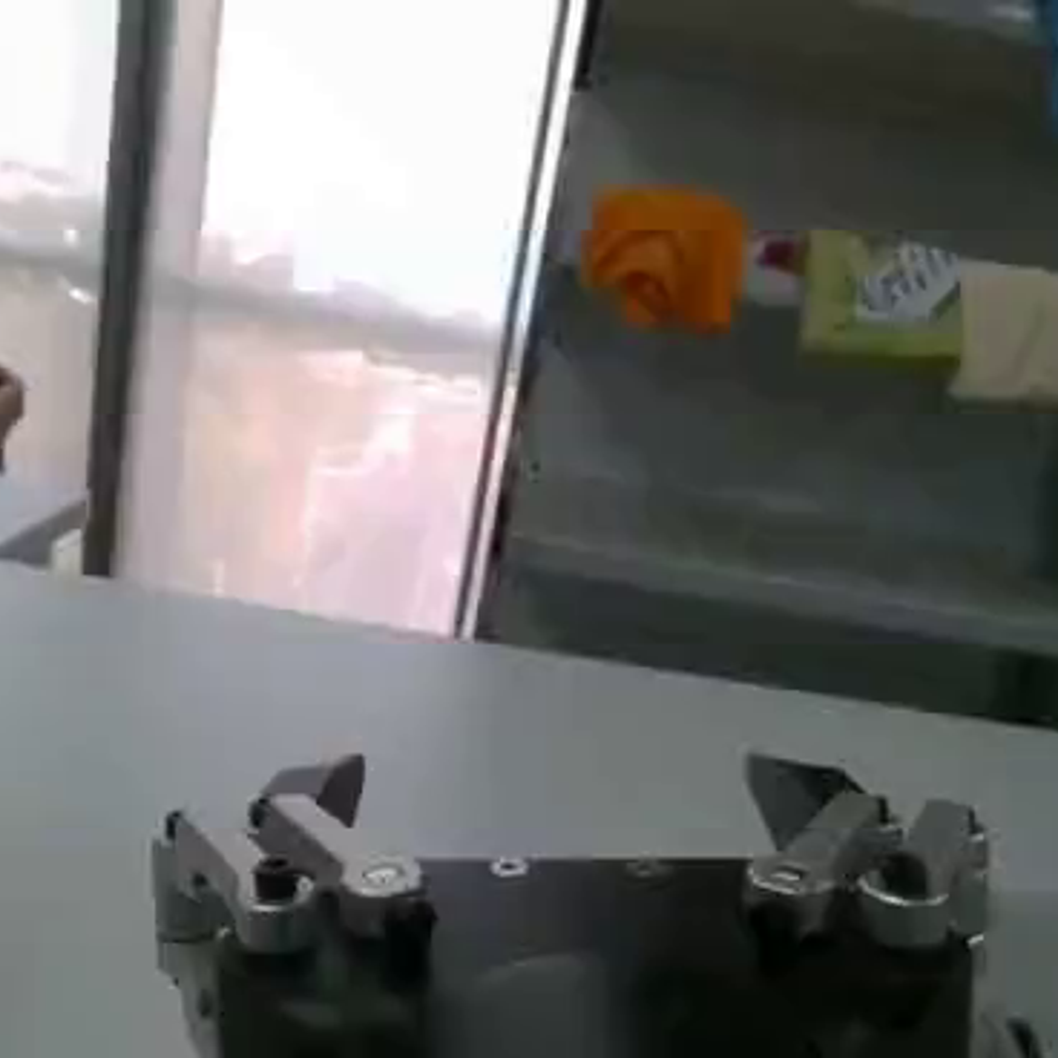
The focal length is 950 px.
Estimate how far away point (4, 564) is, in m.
0.606
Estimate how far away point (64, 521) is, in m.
0.741
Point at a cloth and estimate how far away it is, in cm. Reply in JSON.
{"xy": [662, 240], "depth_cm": 107.6}
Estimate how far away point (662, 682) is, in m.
0.617
